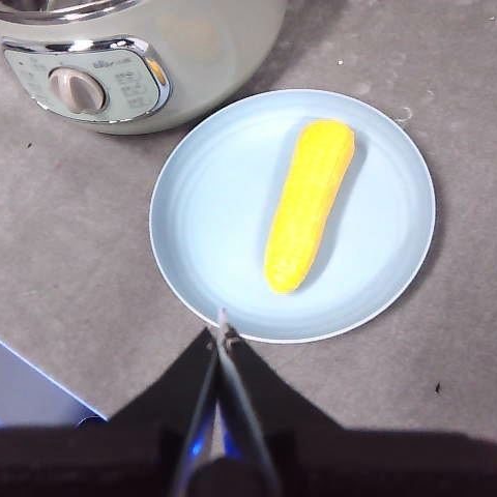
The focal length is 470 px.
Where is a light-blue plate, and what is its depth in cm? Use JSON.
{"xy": [216, 192], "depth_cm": 36.8}
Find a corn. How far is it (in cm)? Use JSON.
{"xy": [325, 144], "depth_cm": 33.0}
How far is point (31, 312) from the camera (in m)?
0.366
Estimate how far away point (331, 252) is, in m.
0.329
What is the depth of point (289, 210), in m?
0.319
